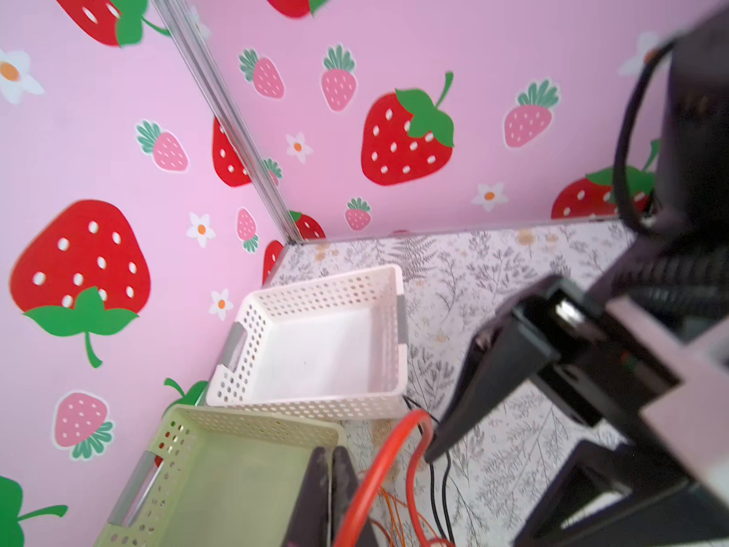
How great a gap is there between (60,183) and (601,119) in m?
0.77

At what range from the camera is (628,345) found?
13.6cm

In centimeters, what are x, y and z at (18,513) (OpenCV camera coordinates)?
(-42.5, 27.5, 31.6)

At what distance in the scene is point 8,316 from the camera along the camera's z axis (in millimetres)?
319

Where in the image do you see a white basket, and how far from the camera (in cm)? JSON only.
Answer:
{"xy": [318, 293], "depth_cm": 54.4}

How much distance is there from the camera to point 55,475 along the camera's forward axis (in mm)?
351

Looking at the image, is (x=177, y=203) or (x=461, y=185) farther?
(x=461, y=185)

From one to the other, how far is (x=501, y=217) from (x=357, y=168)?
1.012ft

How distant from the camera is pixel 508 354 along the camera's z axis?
0.14 metres

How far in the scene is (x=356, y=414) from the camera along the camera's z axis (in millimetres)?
411

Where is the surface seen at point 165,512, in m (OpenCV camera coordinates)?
(-0.283, 0.318, 0.392)

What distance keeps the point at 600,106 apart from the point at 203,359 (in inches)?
30.17

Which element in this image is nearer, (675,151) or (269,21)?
(675,151)

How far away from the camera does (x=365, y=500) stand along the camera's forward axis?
0.217 ft

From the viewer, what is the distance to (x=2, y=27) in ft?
1.07

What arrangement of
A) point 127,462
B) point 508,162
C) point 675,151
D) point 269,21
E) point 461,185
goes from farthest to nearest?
1. point 461,185
2. point 508,162
3. point 269,21
4. point 127,462
5. point 675,151

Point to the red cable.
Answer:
(379, 468)

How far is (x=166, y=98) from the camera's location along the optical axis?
51.7cm

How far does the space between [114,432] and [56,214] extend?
0.31 metres
